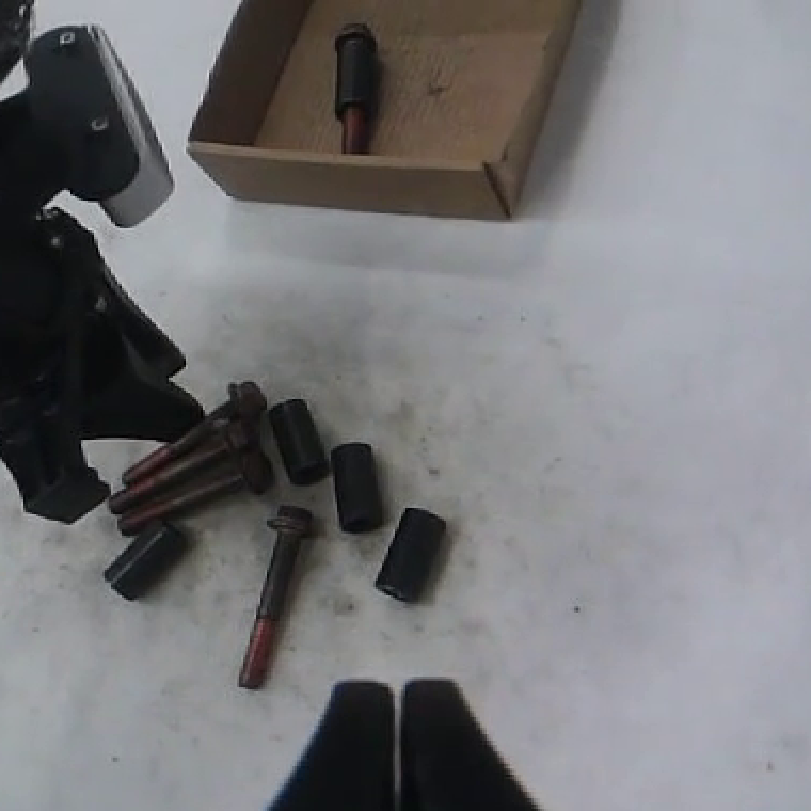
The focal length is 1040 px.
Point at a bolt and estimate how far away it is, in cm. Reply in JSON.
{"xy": [293, 523], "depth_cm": 42.4}
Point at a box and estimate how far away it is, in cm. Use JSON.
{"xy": [468, 65], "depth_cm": 50.0}
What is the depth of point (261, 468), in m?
0.442
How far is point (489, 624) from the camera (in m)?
0.395
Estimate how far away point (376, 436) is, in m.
0.443
